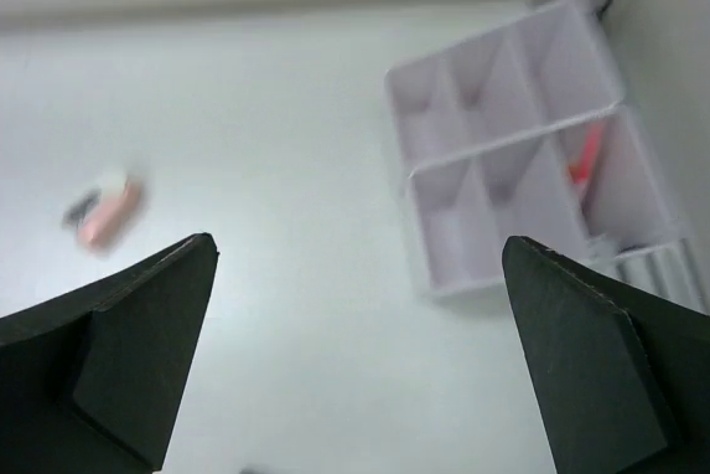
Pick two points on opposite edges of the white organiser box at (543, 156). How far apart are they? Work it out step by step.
Actual size ≈ 18.9 cm
Endpoints: (406, 213), (635, 119)
Size in the image = sqrt((635 - 406)^2 + (213 - 119)^2) = 248 px
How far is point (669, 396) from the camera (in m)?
0.069
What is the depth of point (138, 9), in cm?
50.2
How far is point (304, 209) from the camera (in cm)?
42.9
